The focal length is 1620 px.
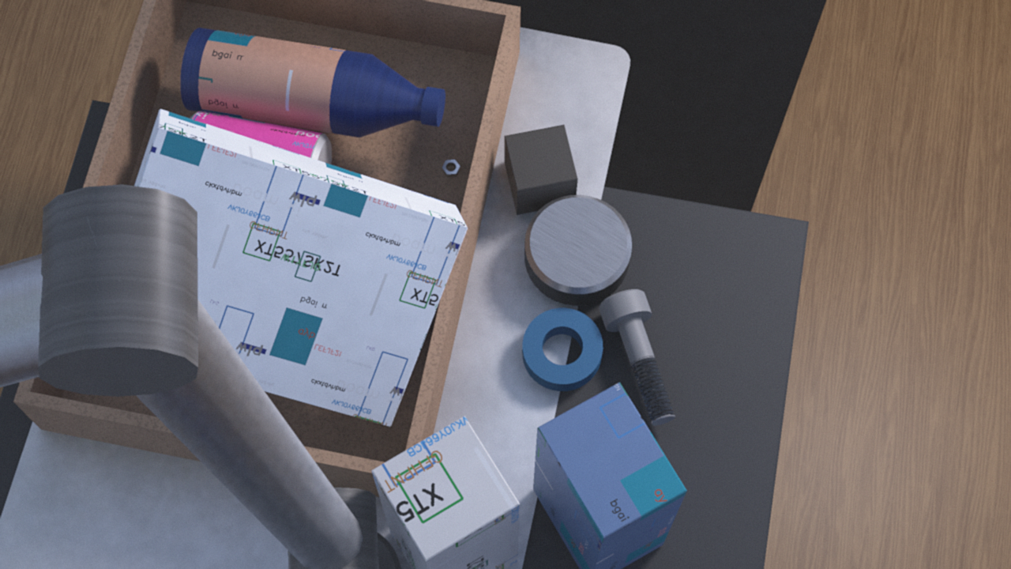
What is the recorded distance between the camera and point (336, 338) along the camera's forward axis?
1.159 metres

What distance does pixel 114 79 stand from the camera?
2402 mm

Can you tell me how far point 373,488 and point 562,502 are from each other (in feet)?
0.525

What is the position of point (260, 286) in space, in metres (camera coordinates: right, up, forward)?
(-0.172, -0.001, 1.136)

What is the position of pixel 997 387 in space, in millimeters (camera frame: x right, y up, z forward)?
(681, -142, 2232)

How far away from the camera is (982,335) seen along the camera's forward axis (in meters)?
2.260

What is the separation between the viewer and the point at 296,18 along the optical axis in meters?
1.379

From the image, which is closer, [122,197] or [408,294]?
[122,197]

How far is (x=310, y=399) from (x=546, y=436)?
19.4 centimetres

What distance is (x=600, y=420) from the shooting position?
1.080 meters

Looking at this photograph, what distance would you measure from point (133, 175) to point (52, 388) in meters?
0.199

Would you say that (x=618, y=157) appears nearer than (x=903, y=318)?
Yes

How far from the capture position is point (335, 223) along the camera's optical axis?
1130mm

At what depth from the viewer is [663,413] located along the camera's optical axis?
4.049ft

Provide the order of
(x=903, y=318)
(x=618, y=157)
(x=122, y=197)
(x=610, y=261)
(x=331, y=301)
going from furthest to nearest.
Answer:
(x=903, y=318), (x=618, y=157), (x=610, y=261), (x=331, y=301), (x=122, y=197)

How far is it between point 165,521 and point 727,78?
2.755ft

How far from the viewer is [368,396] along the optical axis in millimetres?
1178
